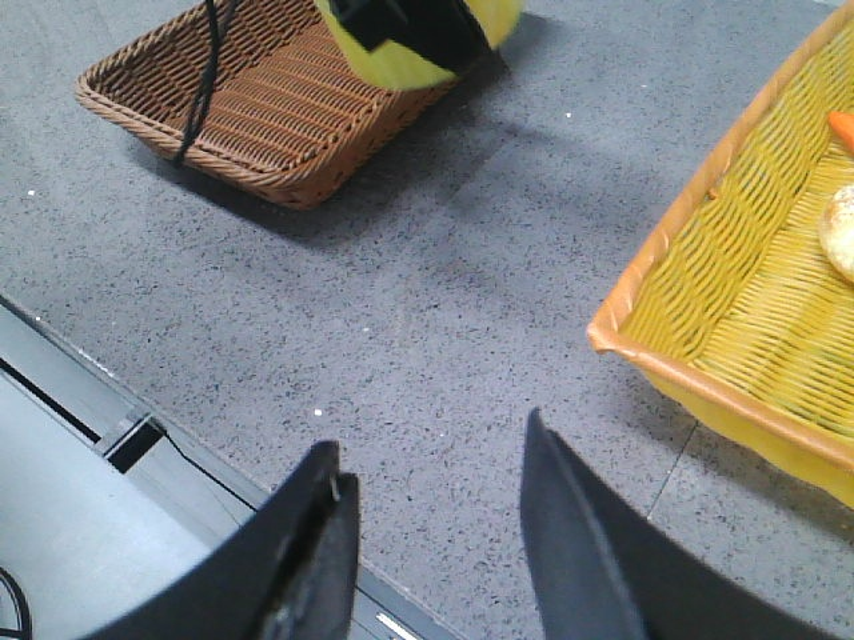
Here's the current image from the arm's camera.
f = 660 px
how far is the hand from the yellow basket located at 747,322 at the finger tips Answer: Roughly 0.310 m.
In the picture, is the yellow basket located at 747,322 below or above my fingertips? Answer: Above.
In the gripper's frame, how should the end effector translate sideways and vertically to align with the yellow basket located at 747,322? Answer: Right 0.176 m, then down 0.068 m.
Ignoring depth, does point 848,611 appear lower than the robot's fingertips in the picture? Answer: Yes.
